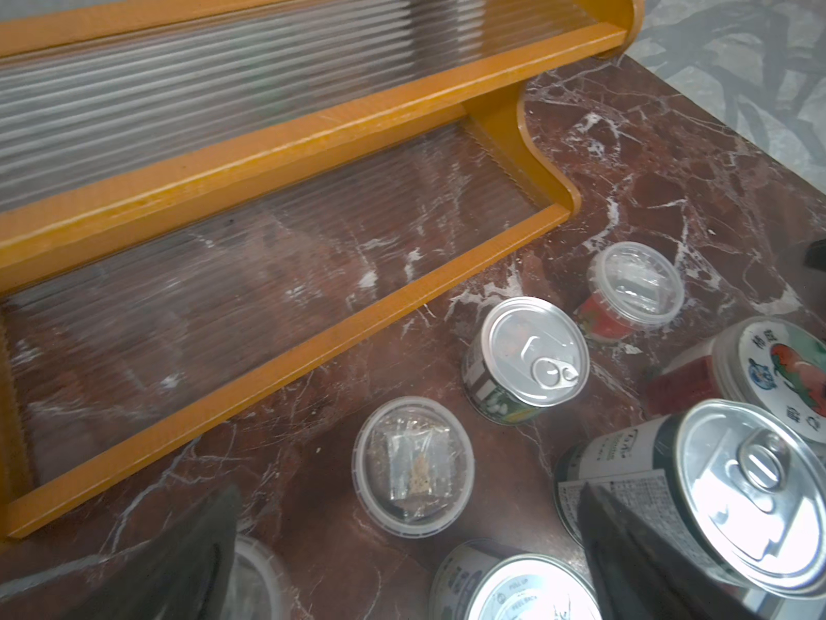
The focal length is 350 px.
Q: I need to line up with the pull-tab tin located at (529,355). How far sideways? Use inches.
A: 3.4in right
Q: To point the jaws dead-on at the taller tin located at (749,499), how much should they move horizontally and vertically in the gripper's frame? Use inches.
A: 6.1in right and 2.1in down
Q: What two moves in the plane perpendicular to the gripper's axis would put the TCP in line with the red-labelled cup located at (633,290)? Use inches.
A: 7.1in right and 0.9in down
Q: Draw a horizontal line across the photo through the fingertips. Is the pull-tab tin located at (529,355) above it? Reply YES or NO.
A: YES
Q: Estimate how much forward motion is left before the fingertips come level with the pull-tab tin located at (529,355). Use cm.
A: 13.9cm
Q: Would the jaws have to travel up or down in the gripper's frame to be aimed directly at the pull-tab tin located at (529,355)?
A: down
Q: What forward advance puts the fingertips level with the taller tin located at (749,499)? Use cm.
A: 4.0cm
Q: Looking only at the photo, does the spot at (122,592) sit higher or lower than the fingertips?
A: lower
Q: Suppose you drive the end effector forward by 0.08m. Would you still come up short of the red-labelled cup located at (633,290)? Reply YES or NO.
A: YES
